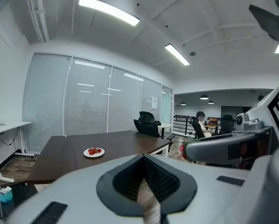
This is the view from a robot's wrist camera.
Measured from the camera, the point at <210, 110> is 5.04 m away.
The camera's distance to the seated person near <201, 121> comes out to 1.83 m.
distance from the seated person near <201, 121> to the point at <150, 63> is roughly 2.73 m
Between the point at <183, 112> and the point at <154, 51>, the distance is 4.54 m.
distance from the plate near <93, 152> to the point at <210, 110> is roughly 7.24 m
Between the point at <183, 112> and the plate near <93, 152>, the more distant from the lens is the point at <183, 112>.
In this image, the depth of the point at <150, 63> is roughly 2.99 m.
